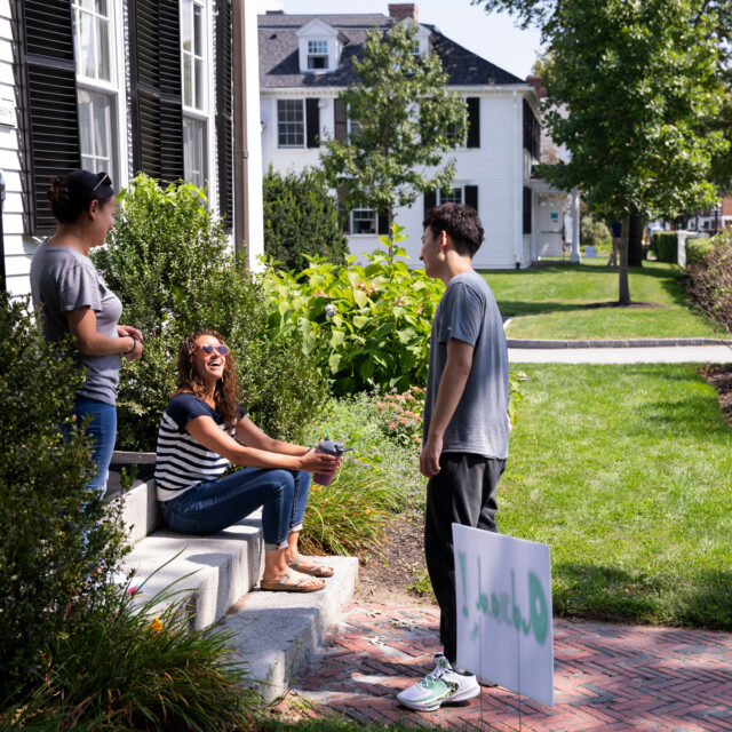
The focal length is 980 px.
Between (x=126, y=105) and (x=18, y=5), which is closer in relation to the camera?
(x=18, y=5)

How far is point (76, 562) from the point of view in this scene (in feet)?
10.2

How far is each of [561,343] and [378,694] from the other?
12673mm

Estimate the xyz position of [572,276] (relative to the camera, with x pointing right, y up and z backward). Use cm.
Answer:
(642, 279, -3041)

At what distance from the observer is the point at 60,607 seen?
10.3 feet

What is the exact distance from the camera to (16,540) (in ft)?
9.62

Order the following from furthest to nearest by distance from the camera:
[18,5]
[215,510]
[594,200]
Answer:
[594,200] > [18,5] > [215,510]

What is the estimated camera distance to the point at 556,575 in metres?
5.40

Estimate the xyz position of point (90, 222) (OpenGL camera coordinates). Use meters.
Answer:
(-1.15, 0.60, -4.07)

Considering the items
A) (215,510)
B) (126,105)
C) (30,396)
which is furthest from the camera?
(126,105)

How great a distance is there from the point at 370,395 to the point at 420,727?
16.5ft

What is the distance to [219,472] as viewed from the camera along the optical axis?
193 inches

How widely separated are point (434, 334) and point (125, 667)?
1760mm

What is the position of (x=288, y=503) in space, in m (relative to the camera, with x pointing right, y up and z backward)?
(-0.37, -0.66, -4.70)

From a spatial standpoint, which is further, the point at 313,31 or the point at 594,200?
the point at 313,31

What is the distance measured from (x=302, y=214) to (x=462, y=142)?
16.4m

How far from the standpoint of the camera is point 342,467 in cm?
645

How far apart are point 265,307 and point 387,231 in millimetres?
28381

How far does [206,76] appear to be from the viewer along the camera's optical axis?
31.5ft

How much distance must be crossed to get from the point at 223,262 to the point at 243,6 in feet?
15.9

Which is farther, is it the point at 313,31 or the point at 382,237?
the point at 313,31

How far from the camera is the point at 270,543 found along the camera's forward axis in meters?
4.71

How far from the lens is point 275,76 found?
36062mm
